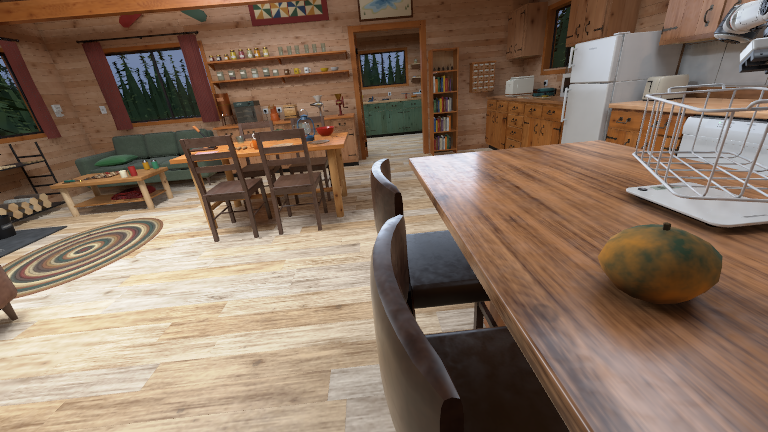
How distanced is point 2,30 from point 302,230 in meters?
5.312

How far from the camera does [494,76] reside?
5.080 m

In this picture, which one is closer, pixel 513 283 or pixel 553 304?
pixel 553 304

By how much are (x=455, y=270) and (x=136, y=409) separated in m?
1.505

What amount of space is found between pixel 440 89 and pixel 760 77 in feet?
11.648

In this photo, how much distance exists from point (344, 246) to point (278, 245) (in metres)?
0.609

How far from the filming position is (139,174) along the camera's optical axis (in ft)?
12.631

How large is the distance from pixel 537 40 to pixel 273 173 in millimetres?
4309

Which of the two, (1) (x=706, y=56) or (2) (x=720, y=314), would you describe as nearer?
(2) (x=720, y=314)

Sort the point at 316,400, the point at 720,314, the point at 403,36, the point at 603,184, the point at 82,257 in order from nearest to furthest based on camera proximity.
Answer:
the point at 720,314 < the point at 603,184 < the point at 316,400 < the point at 82,257 < the point at 403,36

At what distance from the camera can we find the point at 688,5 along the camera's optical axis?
2.238m

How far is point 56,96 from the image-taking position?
4.744 m

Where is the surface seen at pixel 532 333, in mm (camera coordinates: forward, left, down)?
(364, -180, 142)

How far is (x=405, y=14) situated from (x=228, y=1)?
254.5 centimetres

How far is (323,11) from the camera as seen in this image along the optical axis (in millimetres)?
4674

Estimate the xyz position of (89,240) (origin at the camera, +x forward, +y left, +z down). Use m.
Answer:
(3.099, 3.034, 0.252)

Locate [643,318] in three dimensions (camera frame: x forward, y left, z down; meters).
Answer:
(0.371, -0.320, 0.127)

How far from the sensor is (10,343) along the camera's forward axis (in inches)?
69.58

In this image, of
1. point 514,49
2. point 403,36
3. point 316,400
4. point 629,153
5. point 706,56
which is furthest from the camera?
point 403,36

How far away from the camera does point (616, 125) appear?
2634 mm

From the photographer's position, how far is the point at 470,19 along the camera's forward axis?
4.867 m

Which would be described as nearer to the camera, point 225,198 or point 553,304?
point 553,304

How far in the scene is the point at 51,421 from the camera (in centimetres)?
129.2
